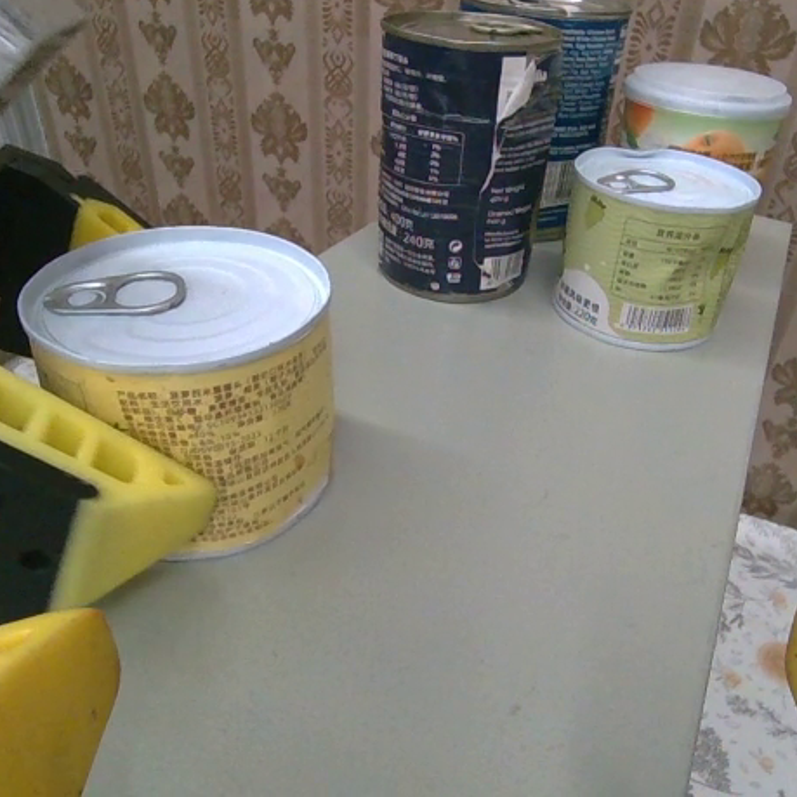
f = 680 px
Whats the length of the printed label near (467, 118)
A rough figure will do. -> About 0.10 m.
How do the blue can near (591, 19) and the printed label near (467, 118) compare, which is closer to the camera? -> The printed label.
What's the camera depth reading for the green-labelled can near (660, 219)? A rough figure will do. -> About 0.25 m.
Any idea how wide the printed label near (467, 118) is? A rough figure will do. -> About 0.07 m.
